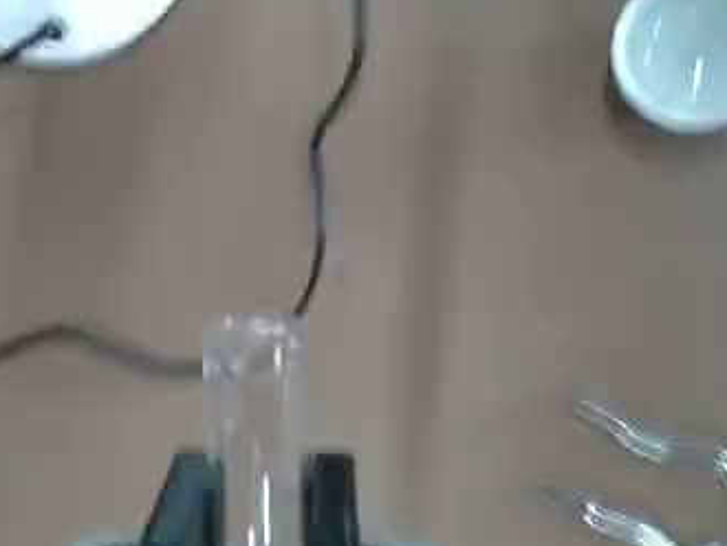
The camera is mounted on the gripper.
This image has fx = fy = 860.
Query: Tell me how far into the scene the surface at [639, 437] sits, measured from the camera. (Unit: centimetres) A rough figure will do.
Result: 39 centimetres
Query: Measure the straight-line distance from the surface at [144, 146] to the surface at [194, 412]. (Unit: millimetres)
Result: 129 millimetres
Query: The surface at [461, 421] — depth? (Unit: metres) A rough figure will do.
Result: 0.39 metres
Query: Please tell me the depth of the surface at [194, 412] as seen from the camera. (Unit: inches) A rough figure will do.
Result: 16 inches
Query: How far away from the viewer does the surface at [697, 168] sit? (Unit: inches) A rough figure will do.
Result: 15 inches
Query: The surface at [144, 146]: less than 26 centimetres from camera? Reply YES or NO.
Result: NO
